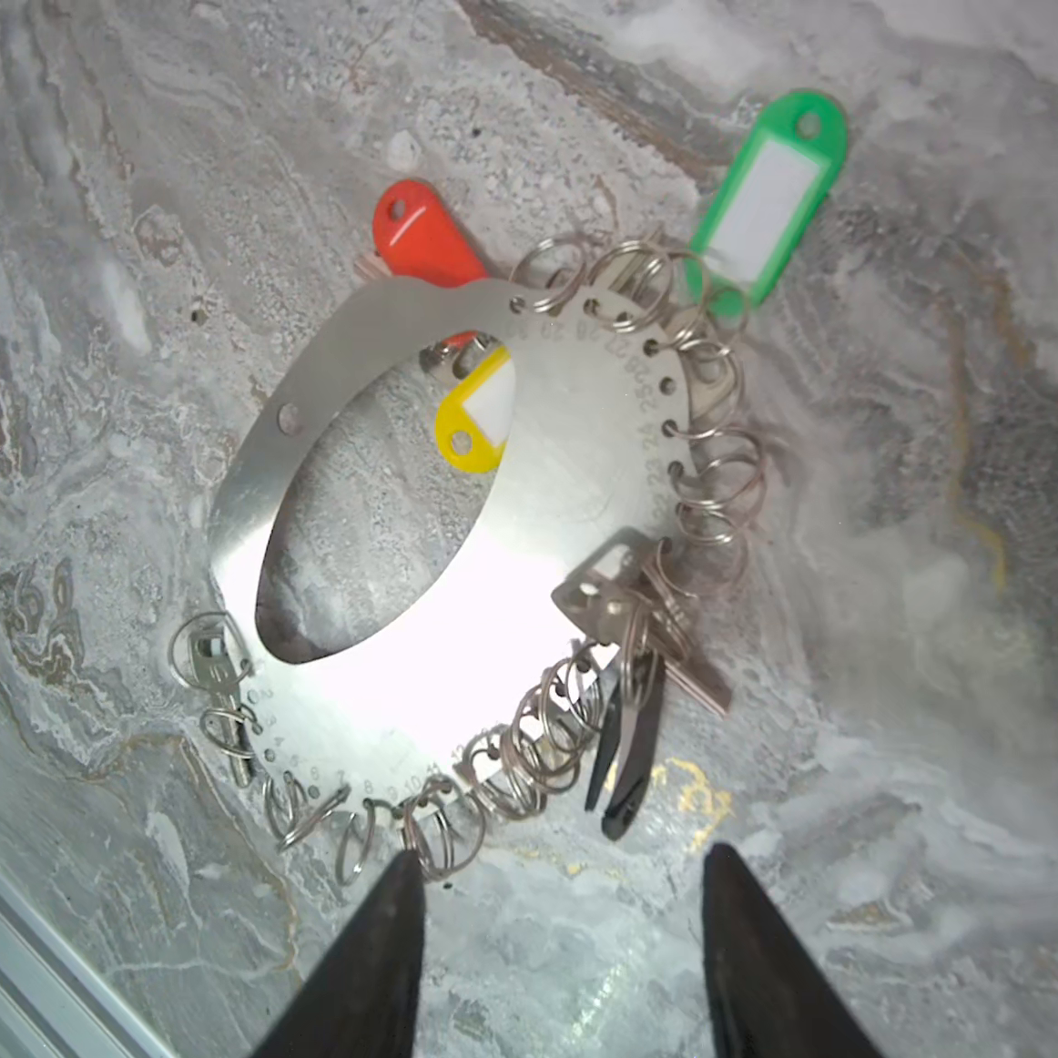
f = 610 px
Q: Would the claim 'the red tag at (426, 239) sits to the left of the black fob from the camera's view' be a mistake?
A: no
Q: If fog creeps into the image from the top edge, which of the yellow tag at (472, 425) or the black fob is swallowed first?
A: the yellow tag
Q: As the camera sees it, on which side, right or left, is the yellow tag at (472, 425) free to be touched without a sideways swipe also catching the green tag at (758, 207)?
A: left
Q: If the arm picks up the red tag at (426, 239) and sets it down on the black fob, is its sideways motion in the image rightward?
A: yes
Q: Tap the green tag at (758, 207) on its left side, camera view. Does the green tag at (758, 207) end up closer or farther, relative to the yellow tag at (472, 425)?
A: farther
